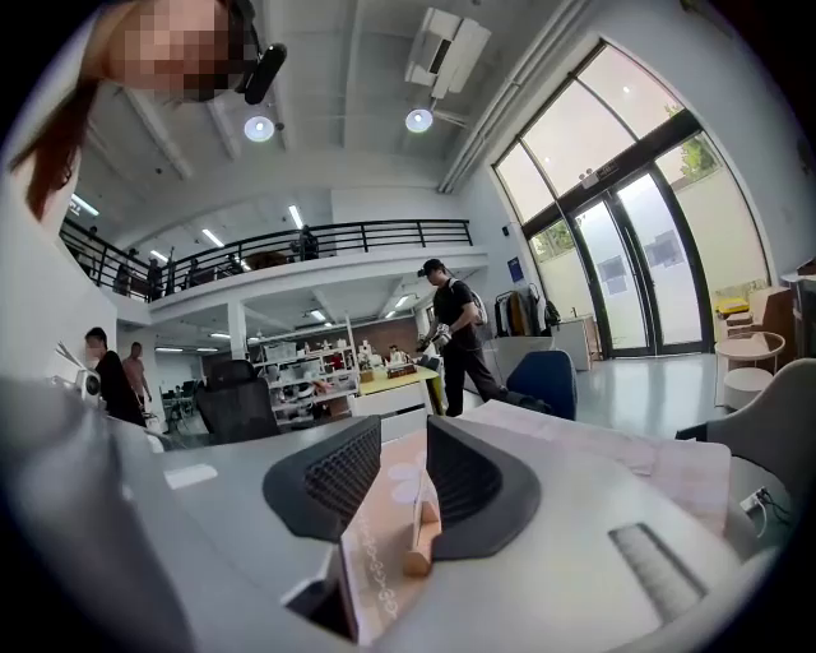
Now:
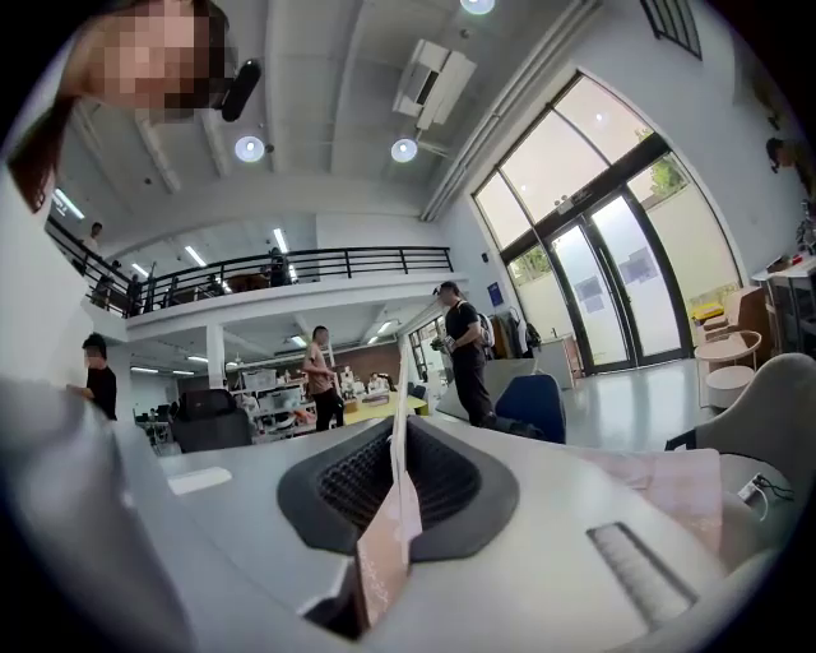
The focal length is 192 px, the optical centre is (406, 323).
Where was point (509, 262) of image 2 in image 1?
[531, 236]
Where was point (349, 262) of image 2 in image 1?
[366, 236]
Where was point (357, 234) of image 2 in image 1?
[373, 207]
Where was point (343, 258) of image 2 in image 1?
[359, 232]
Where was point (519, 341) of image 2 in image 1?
[538, 318]
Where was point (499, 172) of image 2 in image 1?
[520, 143]
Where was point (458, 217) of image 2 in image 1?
[478, 189]
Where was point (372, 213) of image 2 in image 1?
[388, 186]
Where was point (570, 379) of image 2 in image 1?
[587, 361]
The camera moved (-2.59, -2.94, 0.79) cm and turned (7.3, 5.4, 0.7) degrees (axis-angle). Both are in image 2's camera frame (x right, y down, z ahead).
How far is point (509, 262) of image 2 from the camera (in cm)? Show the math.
Same point in image 1: (531, 236)
Lens distortion: too large to triangulate
Estimated depth ≈ 364.6 cm
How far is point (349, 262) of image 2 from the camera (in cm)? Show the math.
Same point in image 1: (366, 236)
Lens distortion: small
With the camera's turn undone = (366, 236) rotated by (-7.3, -5.4, -0.7) degrees = (348, 263)
Disparity in x = 348 − 349 = -1 px, too small to triangulate
Estimated depth ≈ 395.8 cm
